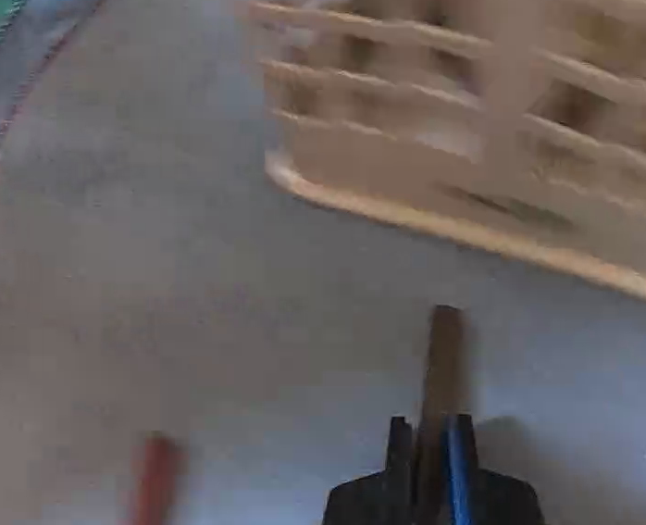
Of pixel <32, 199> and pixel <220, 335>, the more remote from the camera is pixel <32, 199>.
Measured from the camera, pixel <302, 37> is 0.124 m away.
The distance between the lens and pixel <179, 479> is 0.136 m.
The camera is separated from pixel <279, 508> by 0.130 m.
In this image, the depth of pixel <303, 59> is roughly 0.130 m.
